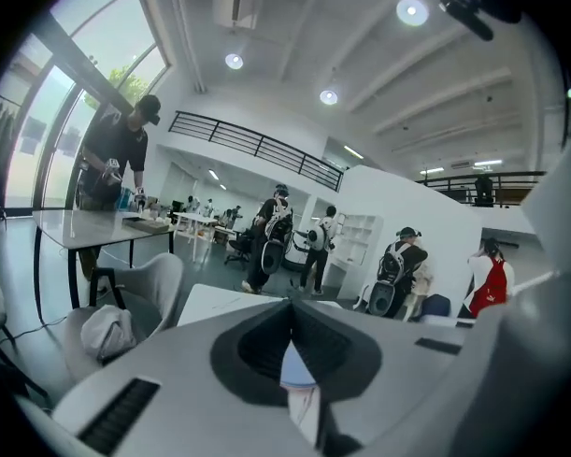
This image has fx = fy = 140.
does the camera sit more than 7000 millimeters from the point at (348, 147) No.
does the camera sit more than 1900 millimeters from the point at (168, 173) Yes.
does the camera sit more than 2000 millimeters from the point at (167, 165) Yes.
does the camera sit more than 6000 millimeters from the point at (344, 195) No.
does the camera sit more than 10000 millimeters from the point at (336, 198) No.
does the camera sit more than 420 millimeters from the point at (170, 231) Yes.
